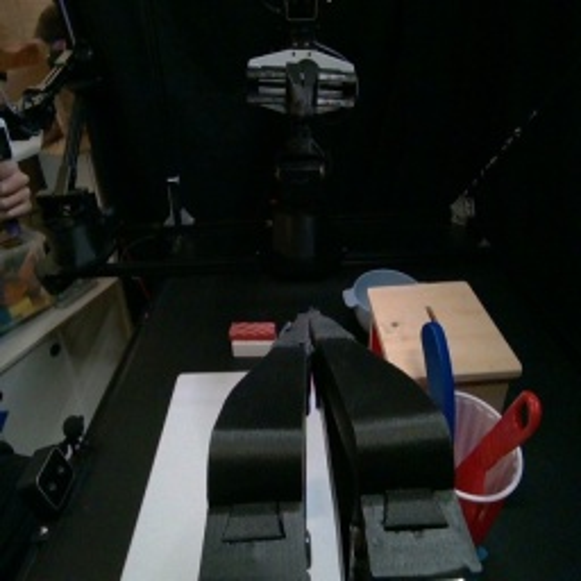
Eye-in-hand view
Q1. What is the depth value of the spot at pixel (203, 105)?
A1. Somewhere near 79.2 centimetres.

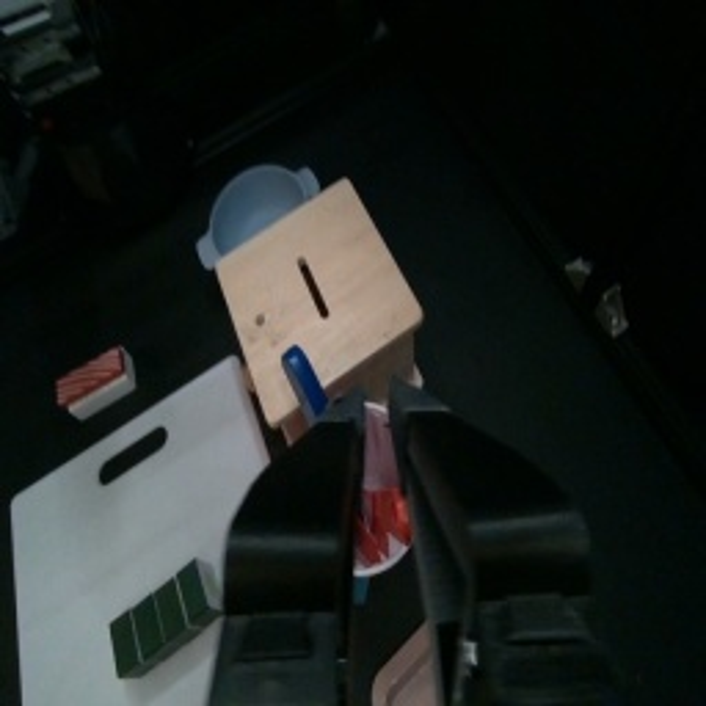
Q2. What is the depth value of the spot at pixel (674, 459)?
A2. Somewhere near 39.7 centimetres.

